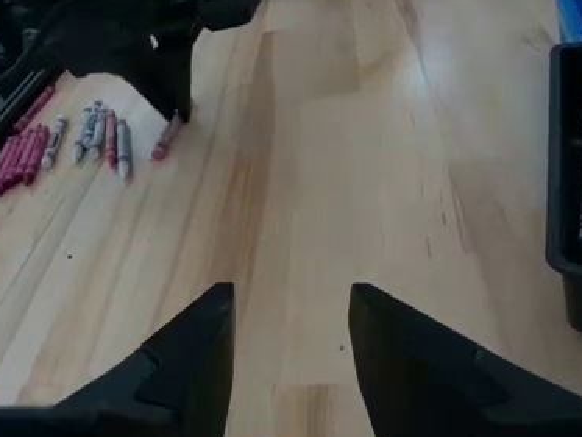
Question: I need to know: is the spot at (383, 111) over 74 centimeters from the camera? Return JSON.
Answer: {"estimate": false}

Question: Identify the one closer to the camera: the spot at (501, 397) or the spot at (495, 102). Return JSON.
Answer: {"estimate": "spot at (501, 397)"}

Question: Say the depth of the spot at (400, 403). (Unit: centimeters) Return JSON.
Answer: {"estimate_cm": 8.2}

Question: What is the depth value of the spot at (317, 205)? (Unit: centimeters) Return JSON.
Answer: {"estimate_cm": 30.4}

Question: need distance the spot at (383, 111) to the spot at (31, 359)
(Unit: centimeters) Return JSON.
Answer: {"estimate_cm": 27.2}

